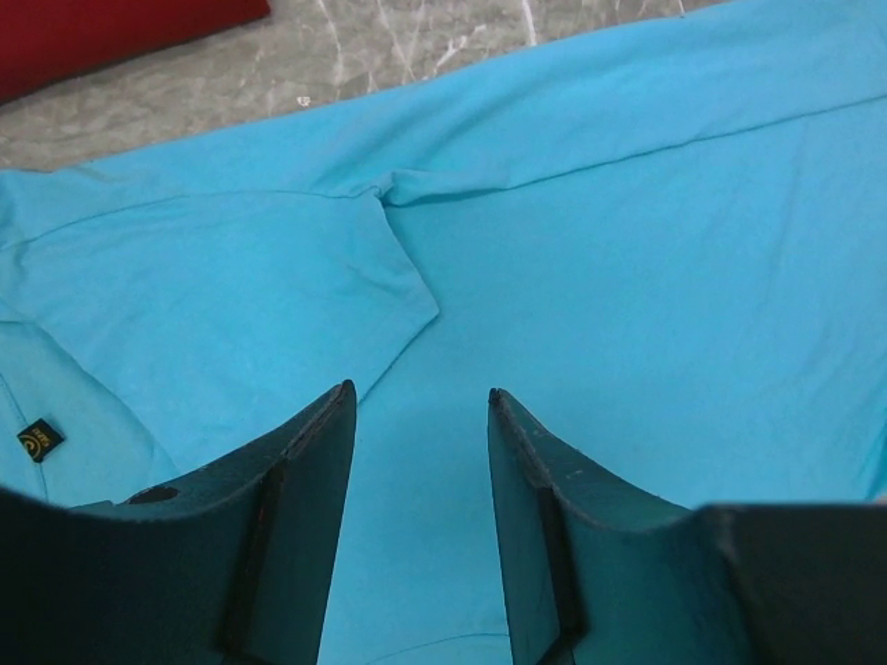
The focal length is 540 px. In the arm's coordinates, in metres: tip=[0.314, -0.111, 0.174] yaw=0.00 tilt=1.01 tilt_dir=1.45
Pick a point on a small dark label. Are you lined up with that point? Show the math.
Small dark label: pixel (38, 437)
Going straight down, the gripper lands at: (381, 401)
Gap right in the picture ≈ -0.174 m
Gap up in the picture ≈ -0.020 m
Picture right, in the arm's axes = (cos(yaw), sin(yaw)) = (cos(0.00), sin(0.00)) = (1.000, 0.000)
Picture up, in the arm's axes = (-sin(yaw), cos(yaw)) = (0.000, 1.000)
Move = gap right · picture right + gap up · picture up = -0.174 · (1.000, 0.000) + (-0.020) · (0.000, 1.000) = (-0.174, -0.020) m
Target = tip + move = (0.314, -0.111) + (-0.174, -0.020) = (0.140, -0.131) m
Distance to move = √((-0.174)² + (-0.020)²) = 0.175 m
Lined up (within 0.02 m)? 0.175 ≥ 0.02, so no
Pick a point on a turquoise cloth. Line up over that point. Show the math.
Turquoise cloth: pixel (624, 225)
Going straight down, the gripper lands at: (381, 401)
Gap right in the picture ≈ 0.147 m
Gap up in the picture ≈ 0.110 m
Picture right, in the arm's axes = (cos(yaw), sin(yaw)) = (cos(0.00), sin(0.00)) = (1.000, 0.000)
Picture up, in the arm's axes = (-sin(yaw), cos(yaw)) = (0.000, 1.000)
Move = gap right · picture right + gap up · picture up = 0.147 · (1.000, 0.000) + 0.110 · (0.000, 1.000) = (0.147, 0.110) m
Target = tip + move = (0.314, -0.111) + (0.147, 0.110) = (0.461, -0.001) m
Distance to move = √(0.147² + 0.110²) = 0.184 m
Lined up to begin with (within 0.02 m)? 0.184 ≥ 0.02, so no
